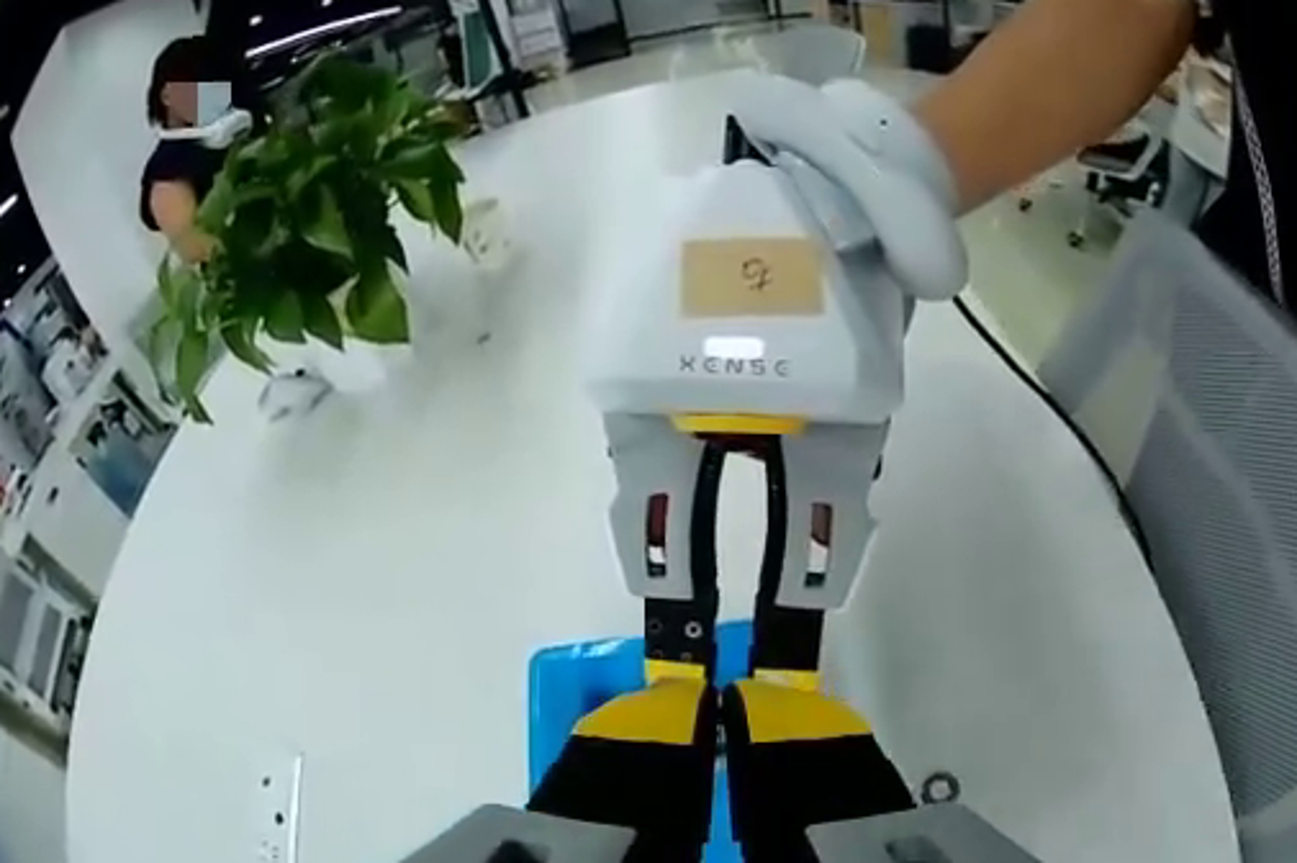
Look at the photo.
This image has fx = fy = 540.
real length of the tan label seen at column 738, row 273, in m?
Roughly 0.025 m.
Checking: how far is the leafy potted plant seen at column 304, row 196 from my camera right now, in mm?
The leafy potted plant seen at column 304, row 196 sits about 302 mm away.
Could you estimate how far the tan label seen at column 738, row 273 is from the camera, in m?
0.093 m, roughly.
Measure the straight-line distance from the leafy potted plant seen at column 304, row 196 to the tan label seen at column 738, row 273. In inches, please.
The distance is about 16.5 in.
